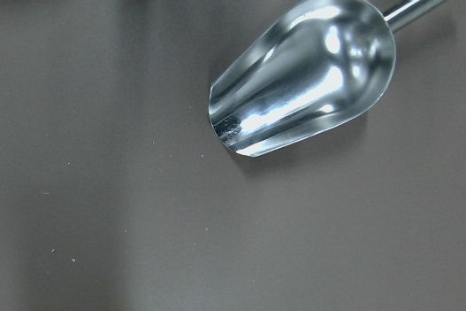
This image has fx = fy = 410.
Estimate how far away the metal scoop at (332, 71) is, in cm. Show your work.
Actual span ≈ 9.9 cm
Endpoints: (281, 17), (368, 110)
Apparent span = sqrt((368 - 281)^2 + (110 - 17)^2) = 127 px
Distance = focal length * actual span / apparent span = 410 * 9.9 / 127 = 32.0 cm
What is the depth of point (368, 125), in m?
0.35
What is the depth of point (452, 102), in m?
0.35
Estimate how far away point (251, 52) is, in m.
0.33
